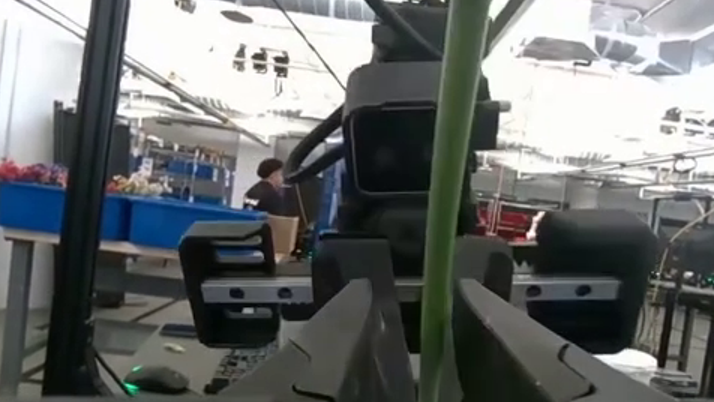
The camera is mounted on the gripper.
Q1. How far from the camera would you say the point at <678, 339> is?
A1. 4.31 m

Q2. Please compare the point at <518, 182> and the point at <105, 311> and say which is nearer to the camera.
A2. the point at <105, 311>

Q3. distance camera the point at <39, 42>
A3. 3.62 m

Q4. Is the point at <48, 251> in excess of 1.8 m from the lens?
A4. yes

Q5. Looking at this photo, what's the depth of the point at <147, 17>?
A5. 4.12 m

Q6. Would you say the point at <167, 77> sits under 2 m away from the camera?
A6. no

